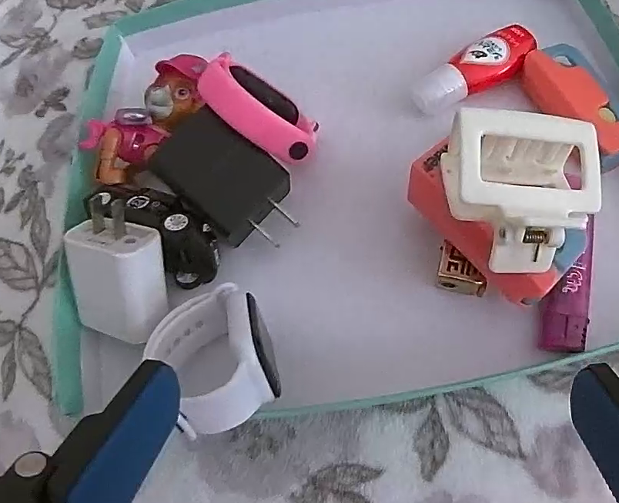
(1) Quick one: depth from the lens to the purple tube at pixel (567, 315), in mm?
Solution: 167 mm
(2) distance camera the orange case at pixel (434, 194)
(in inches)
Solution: 6.6 in
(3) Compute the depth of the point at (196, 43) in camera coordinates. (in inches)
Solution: 10.7 in
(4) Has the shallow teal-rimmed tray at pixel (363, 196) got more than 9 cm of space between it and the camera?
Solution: yes
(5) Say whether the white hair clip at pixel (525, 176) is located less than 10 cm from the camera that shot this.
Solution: no
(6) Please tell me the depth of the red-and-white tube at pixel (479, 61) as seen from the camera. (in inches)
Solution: 8.2 in
